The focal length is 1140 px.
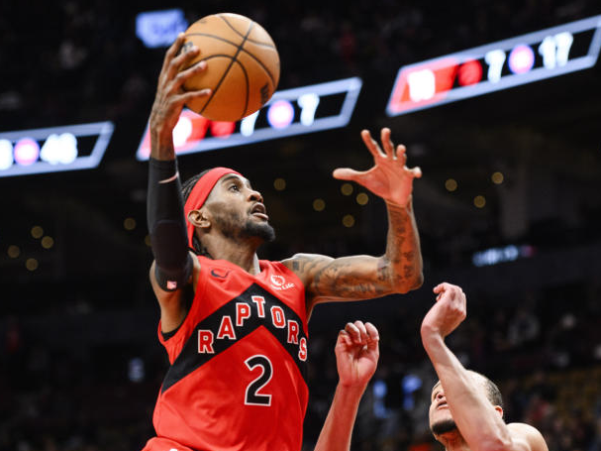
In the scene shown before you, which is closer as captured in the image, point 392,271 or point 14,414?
point 392,271

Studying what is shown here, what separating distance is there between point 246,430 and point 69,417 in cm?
2277

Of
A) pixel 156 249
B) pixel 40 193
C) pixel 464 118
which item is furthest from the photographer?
pixel 40 193

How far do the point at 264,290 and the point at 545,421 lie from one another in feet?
43.8

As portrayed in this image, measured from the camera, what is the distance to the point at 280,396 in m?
4.99

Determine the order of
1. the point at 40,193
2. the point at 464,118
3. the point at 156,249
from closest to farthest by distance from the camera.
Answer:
1. the point at 156,249
2. the point at 464,118
3. the point at 40,193

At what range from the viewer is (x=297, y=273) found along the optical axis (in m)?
5.49

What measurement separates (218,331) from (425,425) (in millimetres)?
16384

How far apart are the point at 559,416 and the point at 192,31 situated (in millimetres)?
14663

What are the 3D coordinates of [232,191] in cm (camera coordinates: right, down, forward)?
(-32, -16, 538)

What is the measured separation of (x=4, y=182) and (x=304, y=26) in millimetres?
8045

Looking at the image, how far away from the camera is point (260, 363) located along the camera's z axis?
16.3 feet

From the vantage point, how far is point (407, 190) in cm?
499

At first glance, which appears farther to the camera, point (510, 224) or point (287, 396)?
point (510, 224)

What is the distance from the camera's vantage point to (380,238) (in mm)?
28932

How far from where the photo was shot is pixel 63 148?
2605 centimetres

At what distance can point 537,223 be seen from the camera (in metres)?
26.3

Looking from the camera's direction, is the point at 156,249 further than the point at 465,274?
No

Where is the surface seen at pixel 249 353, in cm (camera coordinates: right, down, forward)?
(-22, 56, 497)

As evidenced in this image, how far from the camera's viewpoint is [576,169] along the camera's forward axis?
28799mm

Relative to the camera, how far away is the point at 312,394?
899 inches

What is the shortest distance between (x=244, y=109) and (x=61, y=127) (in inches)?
849

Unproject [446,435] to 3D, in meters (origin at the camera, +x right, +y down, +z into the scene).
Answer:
(0.66, 0.96, 5.21)
